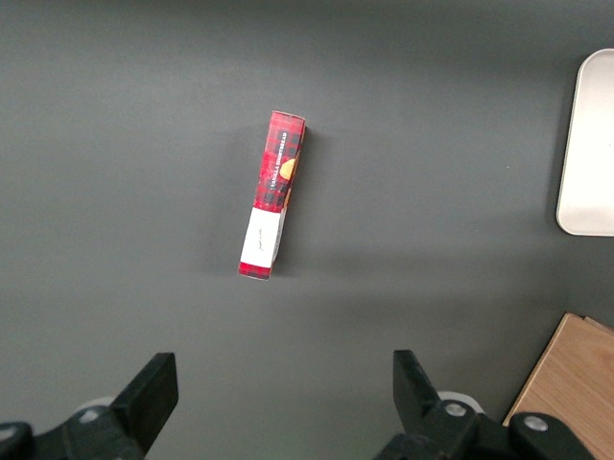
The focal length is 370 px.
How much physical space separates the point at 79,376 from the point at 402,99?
2.152 feet

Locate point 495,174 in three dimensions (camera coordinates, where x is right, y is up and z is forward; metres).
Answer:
(0.272, 0.088, 0.543)

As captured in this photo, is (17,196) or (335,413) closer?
(17,196)

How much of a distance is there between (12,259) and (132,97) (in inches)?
11.97

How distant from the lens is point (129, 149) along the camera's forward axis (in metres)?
0.52

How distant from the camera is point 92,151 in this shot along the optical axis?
524mm

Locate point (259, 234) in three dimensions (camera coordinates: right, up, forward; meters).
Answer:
(-0.063, 0.001, 0.469)

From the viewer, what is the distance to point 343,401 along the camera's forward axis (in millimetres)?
613

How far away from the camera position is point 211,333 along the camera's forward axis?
1.912 feet

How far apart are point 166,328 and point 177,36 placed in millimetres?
424

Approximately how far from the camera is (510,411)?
0.66 metres

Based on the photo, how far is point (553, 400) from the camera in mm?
554

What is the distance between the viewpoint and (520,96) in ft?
1.72

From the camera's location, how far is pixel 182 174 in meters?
0.53

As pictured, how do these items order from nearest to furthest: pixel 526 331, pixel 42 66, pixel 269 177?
1. pixel 269 177
2. pixel 42 66
3. pixel 526 331

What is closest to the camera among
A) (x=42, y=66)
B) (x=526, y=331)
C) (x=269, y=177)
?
(x=269, y=177)

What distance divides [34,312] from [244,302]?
1.065 feet

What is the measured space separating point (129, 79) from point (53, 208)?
0.22 m

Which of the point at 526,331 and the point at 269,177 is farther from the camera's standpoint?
the point at 526,331

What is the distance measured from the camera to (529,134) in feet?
1.75

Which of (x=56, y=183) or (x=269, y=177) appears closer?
(x=269, y=177)

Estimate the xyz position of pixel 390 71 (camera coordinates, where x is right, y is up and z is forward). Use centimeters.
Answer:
(11.2, 22.6, 51.1)

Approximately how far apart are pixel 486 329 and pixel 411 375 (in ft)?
1.78
